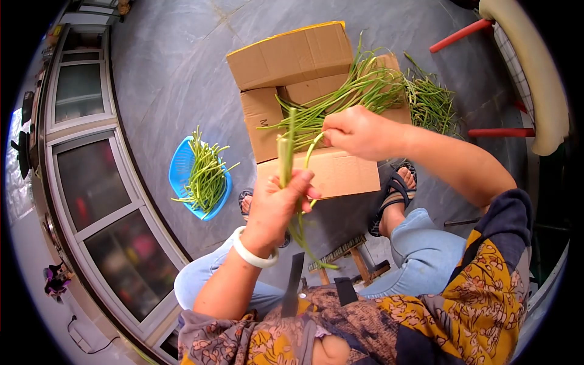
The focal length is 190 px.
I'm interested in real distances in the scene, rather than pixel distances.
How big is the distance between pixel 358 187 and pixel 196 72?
74.1cm

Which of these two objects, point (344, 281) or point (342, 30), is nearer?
point (344, 281)

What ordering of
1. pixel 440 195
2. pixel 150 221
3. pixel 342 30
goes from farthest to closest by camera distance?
pixel 150 221 → pixel 440 195 → pixel 342 30

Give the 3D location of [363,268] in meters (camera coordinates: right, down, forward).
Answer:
(0.252, 0.309, 0.555)

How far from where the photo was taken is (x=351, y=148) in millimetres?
233

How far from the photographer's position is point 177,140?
28.58 inches

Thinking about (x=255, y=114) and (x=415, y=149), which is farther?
(x=255, y=114)

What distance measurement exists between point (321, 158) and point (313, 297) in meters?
0.338

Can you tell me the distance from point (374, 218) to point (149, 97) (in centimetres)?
119.8

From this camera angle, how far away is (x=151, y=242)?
77.6 centimetres

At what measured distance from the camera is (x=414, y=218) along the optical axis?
0.345m

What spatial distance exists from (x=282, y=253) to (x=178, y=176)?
55.6cm

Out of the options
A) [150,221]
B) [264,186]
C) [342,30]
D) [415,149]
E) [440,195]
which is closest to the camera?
[415,149]

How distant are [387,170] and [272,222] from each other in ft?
1.530

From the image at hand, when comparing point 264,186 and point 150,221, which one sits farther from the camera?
point 150,221

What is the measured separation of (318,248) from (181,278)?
0.528 metres

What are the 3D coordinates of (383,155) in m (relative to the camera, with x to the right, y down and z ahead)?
(0.117, -0.029, 0.214)

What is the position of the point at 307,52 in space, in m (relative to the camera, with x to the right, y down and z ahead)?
(0.045, -0.319, 0.395)

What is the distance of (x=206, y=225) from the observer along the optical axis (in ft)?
2.708

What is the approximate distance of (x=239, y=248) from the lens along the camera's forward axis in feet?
0.767

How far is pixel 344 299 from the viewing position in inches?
9.56

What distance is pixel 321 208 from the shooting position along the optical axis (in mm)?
641

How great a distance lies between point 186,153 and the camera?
676mm
